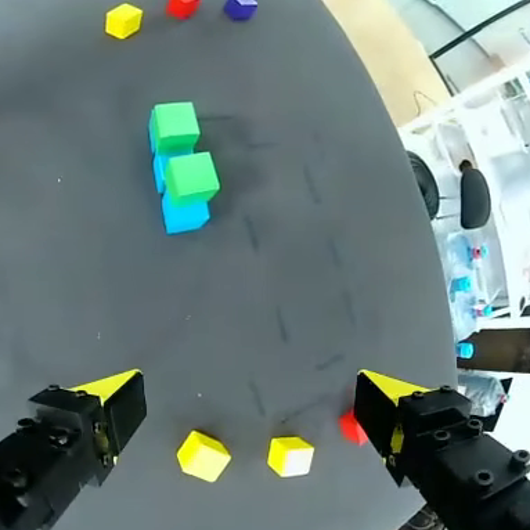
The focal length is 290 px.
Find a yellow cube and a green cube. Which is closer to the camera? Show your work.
Yellow cube: pixel (289, 455), depth ≈ 22.2 cm
Green cube: pixel (191, 177), depth ≈ 18.5 cm
Comparison: 18.5 < 22.2
Closer to the camera: green cube
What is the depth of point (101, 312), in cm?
20.3
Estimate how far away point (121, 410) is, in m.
0.08
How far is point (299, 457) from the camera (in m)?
0.23
